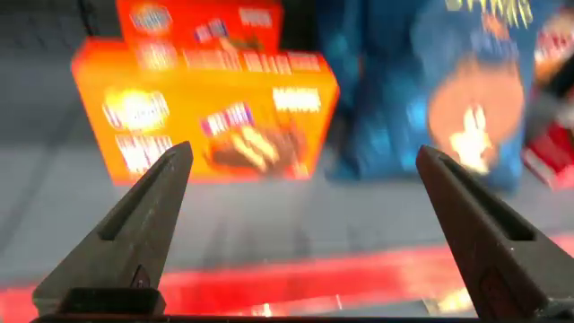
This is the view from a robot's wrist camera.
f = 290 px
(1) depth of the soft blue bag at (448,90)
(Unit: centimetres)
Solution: The camera is 23.6 cm from the soft blue bag at (448,90).
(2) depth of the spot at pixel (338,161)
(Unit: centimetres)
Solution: Looks like 30.9 cm.
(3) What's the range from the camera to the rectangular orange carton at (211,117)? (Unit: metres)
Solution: The depth is 0.226 m.
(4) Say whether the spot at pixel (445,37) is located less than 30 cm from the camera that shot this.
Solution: Yes
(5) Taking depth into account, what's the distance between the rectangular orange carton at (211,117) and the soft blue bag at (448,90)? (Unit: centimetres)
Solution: Around 19.2 cm.
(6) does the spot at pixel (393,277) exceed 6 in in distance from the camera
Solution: Yes
